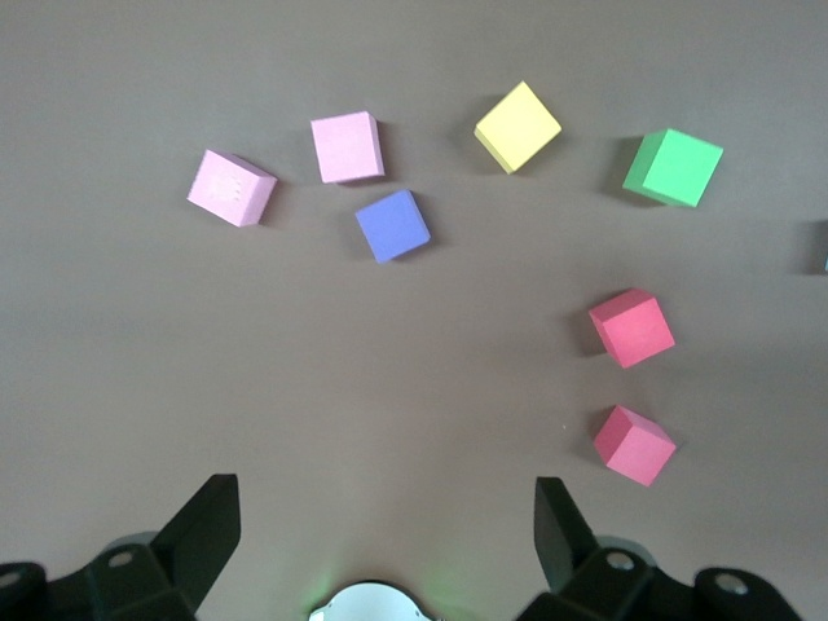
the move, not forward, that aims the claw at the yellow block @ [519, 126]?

You'd go 11.2 cm right and 22.4 cm up.

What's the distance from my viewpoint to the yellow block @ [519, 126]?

Roughly 50.7 cm.

